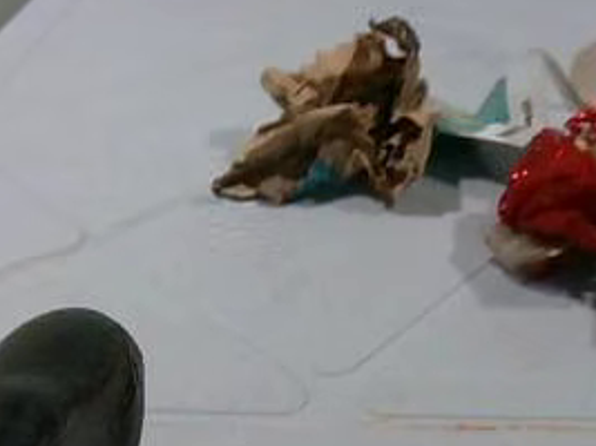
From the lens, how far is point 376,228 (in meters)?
0.328

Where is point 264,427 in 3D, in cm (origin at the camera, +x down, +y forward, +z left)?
(5.2, 22.7, 0.8)

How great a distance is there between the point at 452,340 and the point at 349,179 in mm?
106

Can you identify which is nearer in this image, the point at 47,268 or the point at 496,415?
the point at 496,415

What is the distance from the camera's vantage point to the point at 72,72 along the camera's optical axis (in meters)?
0.485

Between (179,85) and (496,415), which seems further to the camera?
(179,85)

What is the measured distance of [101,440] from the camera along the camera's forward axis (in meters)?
0.088

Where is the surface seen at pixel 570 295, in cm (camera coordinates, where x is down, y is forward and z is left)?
(2.4, 29.3, -8.9)

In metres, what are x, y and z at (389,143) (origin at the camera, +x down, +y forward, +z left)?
(-0.029, 0.345, -0.035)

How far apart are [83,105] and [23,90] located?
0.124 feet

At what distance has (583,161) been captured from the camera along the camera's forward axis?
29.5cm

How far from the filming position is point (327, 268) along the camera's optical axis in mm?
302

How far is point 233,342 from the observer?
26.1 cm

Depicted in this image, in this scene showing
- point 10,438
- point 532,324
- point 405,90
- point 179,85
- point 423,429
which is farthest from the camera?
point 179,85

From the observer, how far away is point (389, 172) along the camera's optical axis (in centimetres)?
34.1

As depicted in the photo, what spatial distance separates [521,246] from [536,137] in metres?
0.054

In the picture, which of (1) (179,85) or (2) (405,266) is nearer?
(2) (405,266)

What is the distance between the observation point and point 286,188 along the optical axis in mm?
346

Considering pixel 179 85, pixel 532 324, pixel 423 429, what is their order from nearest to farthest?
pixel 423 429, pixel 532 324, pixel 179 85

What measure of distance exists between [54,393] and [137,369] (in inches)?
0.96

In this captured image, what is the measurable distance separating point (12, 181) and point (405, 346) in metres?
0.175

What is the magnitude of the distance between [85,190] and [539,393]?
18.8 centimetres

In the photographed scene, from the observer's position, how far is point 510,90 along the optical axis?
491 millimetres
